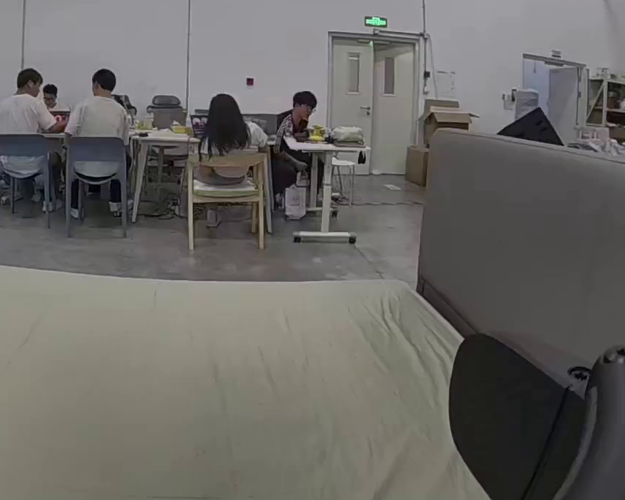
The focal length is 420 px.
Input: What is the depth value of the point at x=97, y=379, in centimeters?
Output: approximately 78.2 cm
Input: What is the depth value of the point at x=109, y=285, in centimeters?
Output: approximately 119.4 cm
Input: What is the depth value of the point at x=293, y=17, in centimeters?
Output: approximately 531.9 cm
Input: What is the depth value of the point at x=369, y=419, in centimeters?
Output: approximately 79.1 cm
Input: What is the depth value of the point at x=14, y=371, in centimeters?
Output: approximately 72.6 cm
